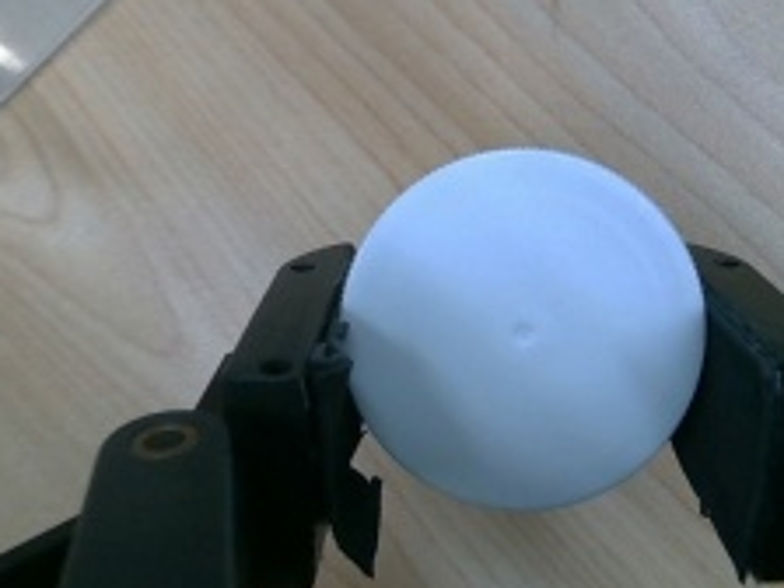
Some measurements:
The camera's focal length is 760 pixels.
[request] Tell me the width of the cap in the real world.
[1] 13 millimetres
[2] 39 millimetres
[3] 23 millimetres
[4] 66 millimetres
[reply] [2] 39 millimetres
